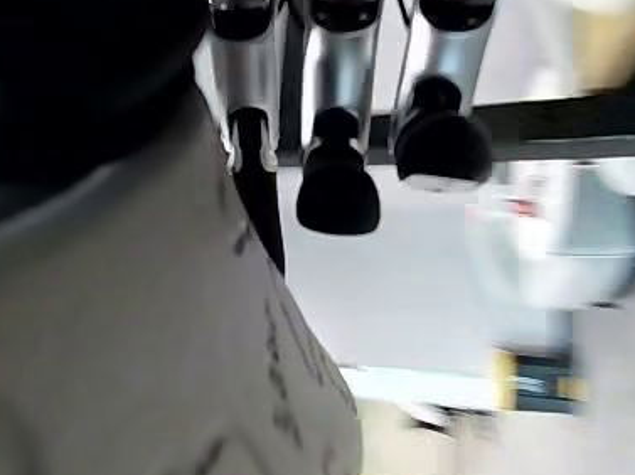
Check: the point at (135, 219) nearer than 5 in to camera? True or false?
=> true
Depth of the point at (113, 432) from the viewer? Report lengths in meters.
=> The depth is 0.057 m.
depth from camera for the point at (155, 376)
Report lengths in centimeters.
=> Maybe 6.3 cm.
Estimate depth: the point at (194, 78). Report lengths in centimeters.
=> The depth is 6.9 cm.
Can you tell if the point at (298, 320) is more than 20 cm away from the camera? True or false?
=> false
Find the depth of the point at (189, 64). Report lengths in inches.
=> About 2.6 in.
